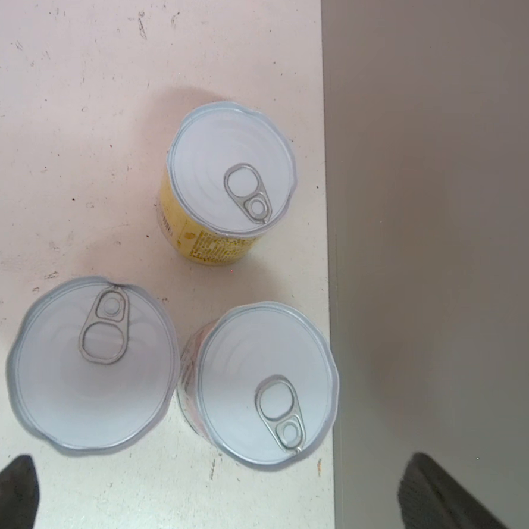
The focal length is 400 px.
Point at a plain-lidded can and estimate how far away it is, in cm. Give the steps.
Position in the image: (231, 167)
Edge pixels: (166, 163), (286, 209)
Apparent size = sqrt((286 - 166)^2 + (209 - 163)^2) = 129 px
Actual size: about 6.9 cm
Distance = focal length * actual size / apparent size = 400 * 6.9 / 129 = 21.4 cm
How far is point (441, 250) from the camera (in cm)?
18.6
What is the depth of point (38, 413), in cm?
17.0
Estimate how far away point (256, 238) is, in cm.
22.0
